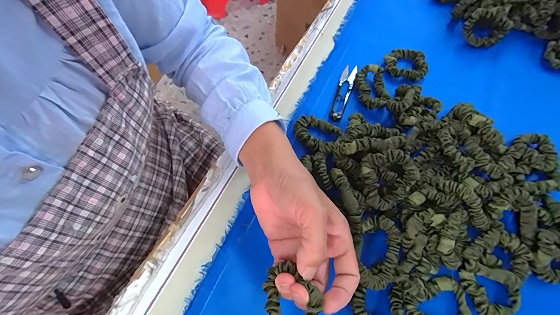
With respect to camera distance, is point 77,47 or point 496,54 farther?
point 496,54

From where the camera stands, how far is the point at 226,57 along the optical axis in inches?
12.53

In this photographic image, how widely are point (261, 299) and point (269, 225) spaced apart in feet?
0.307

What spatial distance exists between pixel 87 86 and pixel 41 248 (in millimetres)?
129

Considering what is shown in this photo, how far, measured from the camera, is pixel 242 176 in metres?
0.340

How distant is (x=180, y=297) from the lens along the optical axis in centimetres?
28.1

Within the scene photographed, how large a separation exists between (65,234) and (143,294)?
0.110 metres

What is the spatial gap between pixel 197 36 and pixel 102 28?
125mm

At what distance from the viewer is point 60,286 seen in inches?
12.33

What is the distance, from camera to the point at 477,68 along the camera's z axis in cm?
44.7

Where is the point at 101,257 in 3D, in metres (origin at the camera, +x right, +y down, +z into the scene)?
(-0.220, 0.124, 0.332)

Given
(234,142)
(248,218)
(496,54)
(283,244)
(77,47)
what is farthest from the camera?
(496,54)

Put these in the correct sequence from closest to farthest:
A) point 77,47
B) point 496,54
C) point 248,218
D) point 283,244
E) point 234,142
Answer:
point 77,47, point 283,244, point 234,142, point 248,218, point 496,54

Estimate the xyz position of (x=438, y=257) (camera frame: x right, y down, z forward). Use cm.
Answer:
(17.1, 10.8, 28.9)

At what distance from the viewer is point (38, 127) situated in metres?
0.193

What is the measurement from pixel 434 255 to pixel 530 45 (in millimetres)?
400

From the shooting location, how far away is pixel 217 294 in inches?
11.46

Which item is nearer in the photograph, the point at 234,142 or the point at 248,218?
the point at 234,142

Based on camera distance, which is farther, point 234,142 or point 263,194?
point 234,142

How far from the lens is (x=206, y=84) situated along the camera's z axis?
31.3 cm

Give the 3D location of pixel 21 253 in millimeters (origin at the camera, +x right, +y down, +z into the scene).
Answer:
(-185, 69, 193)

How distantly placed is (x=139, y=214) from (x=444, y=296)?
37.5 centimetres

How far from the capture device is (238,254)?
0.306m
